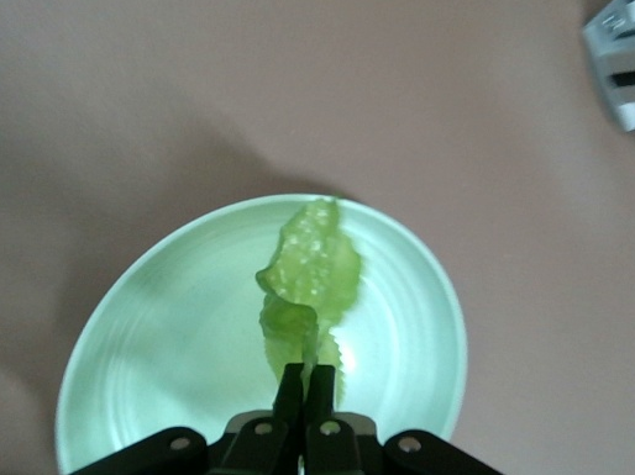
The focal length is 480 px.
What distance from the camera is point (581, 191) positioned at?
0.308 meters

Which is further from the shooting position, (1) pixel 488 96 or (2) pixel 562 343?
(2) pixel 562 343

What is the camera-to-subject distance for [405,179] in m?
0.260

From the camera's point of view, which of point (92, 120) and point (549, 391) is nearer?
point (92, 120)

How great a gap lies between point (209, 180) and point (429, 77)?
130 millimetres

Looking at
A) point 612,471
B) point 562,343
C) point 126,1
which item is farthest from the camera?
point 612,471

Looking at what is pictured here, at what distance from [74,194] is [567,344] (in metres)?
0.317

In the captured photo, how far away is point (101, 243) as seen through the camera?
0.697 feet

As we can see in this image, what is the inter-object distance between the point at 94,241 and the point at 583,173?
0.291 m

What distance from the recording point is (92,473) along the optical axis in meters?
0.102

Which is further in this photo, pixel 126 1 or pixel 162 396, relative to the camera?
pixel 162 396

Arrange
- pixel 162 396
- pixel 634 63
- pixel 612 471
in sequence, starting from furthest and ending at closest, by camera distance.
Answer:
pixel 612 471, pixel 634 63, pixel 162 396

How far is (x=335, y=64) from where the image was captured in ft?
0.771

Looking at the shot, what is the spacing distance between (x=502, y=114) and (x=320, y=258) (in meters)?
0.174

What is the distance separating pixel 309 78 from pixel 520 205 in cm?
15.4

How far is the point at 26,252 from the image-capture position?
20.3cm

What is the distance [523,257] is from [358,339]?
4.92 inches

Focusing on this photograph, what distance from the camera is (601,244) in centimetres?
32.3

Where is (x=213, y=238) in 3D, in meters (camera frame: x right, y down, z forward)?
(-0.046, 0.000, 0.213)

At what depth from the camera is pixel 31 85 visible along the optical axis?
0.193 m

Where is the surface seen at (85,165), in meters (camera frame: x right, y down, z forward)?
(-0.098, -0.030, 0.205)

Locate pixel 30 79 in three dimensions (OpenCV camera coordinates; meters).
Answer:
(-0.114, -0.063, 0.193)

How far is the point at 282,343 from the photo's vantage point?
16.4 centimetres
